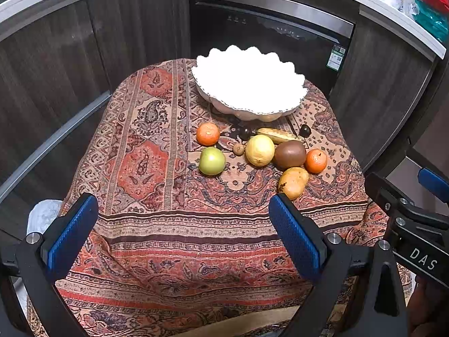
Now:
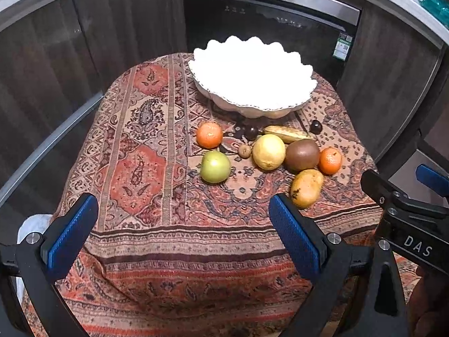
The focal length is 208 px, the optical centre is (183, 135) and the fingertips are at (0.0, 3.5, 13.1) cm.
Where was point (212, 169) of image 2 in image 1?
[209, 163]
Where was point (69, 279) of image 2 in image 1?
[78, 254]
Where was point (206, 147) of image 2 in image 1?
[204, 144]
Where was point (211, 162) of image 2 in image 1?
[208, 157]
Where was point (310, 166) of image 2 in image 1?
[296, 164]
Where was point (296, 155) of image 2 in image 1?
[284, 154]
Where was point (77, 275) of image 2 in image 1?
[86, 251]
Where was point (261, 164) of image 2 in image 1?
[252, 160]
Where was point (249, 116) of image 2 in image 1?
[244, 118]
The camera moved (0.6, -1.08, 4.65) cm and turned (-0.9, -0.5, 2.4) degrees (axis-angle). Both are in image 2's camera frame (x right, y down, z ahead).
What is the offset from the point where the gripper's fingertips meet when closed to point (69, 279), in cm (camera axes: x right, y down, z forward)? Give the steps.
In image 1: (78, 254)
Lens distortion: too large to triangulate
Depth ≈ 18.7 cm
Right of the camera ≈ -14.5 cm
Down from the camera ≈ 18.2 cm
Offset = (right, down, depth) - fingertips = (-14.5, 18.2, 18.7) - (0.0, 3.5, 13.1) = (-14.5, 14.7, 5.6) cm
Between the fingers? no
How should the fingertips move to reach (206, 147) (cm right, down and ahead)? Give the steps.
In image 1: (204, 144)
Lens distortion: small
With the camera's turn undone = (204, 144) rotated by (0.9, 0.5, -2.4) degrees = (206, 140)
Shift in y = 140 - 147 = -7 px, too small to triangulate
Depth ≈ 35.2 cm
Right of the camera ≈ 4.0 cm
Down from the camera ≈ 1.9 cm
Offset = (right, down, depth) - fingertips = (4.0, 1.9, 35.2) - (0.0, 3.5, 13.1) = (4.0, -1.6, 22.1) cm
Between the fingers? no
